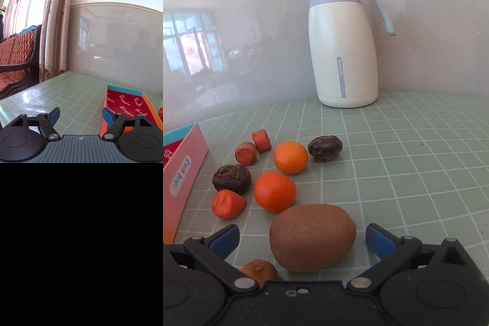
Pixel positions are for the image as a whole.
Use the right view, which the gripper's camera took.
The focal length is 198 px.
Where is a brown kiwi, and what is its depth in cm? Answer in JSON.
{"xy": [312, 237], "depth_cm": 11.7}
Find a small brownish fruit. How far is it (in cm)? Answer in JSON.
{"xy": [259, 270], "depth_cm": 12.1}
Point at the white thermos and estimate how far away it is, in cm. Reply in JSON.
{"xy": [344, 50], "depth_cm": 28.4}
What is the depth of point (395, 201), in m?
0.173
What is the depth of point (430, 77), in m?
0.379
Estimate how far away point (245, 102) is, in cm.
49.4
